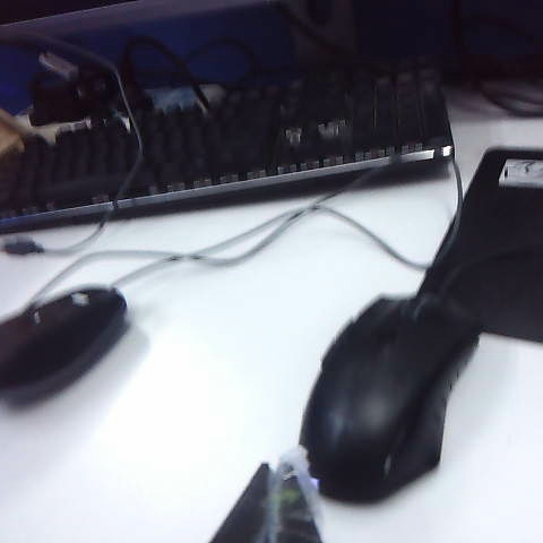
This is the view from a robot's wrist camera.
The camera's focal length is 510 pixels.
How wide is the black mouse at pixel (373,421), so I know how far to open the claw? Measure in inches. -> 2.3
